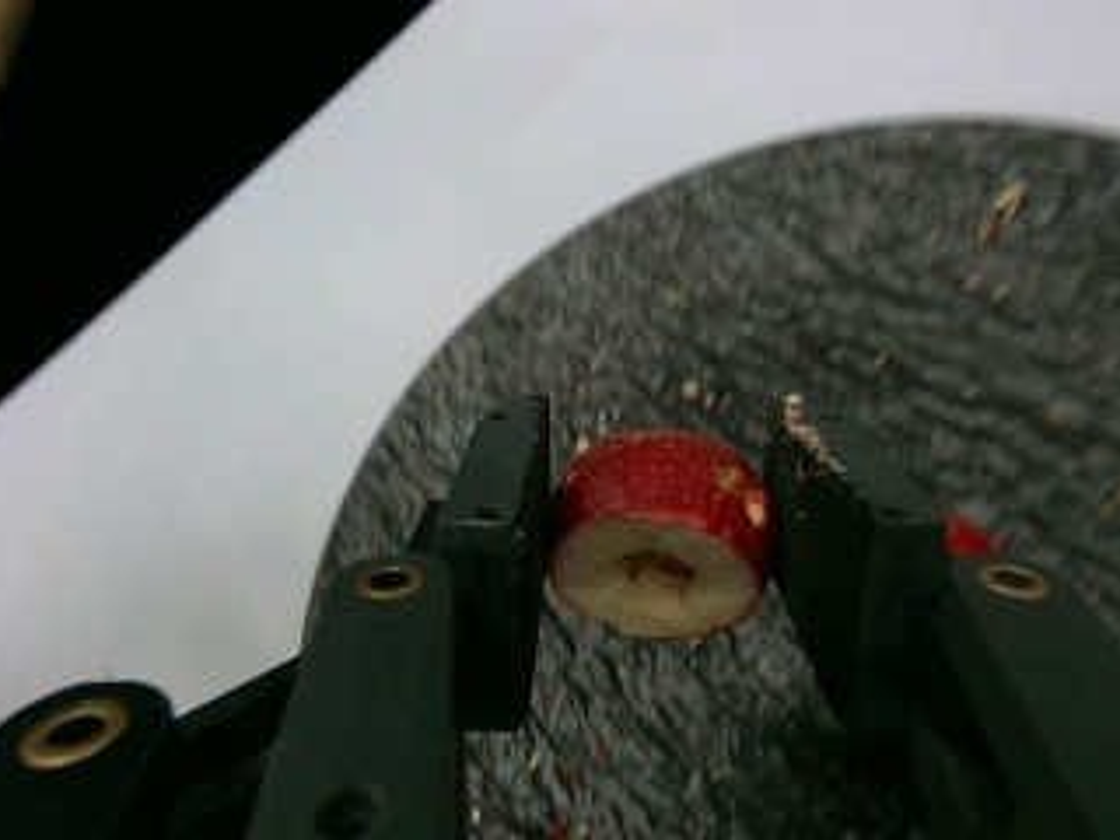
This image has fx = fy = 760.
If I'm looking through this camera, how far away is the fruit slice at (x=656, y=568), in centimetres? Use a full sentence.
The range from the camera to the fruit slice at (x=656, y=568) is 10.0 centimetres.
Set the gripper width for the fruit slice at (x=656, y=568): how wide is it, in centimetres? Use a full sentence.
A grasp on the fruit slice at (x=656, y=568) requires a jaw opening of about 2.7 centimetres.
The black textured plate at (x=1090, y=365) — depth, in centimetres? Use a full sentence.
In this image, the depth of the black textured plate at (x=1090, y=365) is roughly 13.5 centimetres.
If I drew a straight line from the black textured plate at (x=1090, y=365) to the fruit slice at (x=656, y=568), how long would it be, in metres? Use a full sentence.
The 3D distance between the black textured plate at (x=1090, y=365) and the fruit slice at (x=656, y=568) comes to 0.092 metres.
